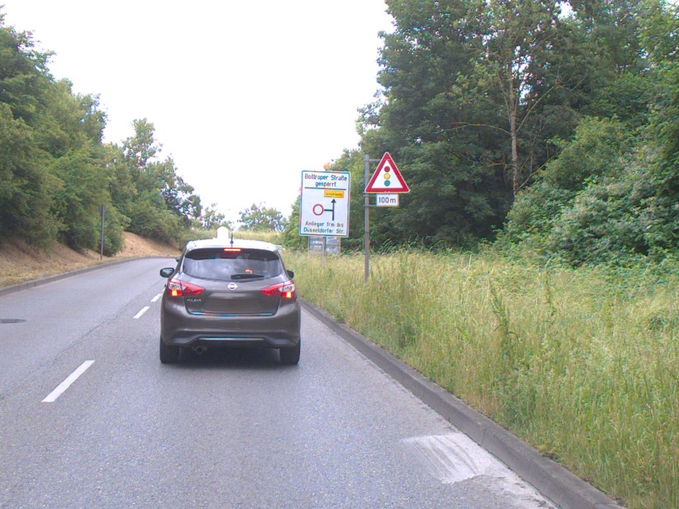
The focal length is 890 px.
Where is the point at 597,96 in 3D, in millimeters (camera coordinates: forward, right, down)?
(39657, 11301, -6628)

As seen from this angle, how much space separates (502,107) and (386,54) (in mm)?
6423

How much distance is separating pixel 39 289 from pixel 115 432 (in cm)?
1847

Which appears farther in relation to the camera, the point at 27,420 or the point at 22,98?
the point at 22,98

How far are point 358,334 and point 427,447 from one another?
6.86 m

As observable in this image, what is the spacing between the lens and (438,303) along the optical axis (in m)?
11.7

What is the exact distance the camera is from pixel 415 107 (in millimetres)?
37901

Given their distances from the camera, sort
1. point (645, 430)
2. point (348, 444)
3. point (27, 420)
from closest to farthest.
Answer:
1. point (645, 430)
2. point (348, 444)
3. point (27, 420)

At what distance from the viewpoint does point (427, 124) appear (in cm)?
3630

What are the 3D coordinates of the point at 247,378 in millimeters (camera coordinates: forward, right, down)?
(10056, -1040, 1339)

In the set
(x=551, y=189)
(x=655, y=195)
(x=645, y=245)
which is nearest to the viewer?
(x=645, y=245)

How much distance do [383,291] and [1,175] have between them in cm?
1263

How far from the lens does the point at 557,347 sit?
7310 millimetres

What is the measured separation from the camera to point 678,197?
20.1 meters

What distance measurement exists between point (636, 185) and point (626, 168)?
2334 millimetres

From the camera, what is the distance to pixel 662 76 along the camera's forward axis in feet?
70.9

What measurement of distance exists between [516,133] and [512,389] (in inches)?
1096

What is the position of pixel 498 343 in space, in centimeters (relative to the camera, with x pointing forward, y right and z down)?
(811, 143, 76)

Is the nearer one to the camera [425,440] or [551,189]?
[425,440]

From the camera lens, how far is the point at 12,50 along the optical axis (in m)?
29.1

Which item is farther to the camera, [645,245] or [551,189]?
[551,189]

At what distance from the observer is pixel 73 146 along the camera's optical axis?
139 feet

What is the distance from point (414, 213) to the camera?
125 feet
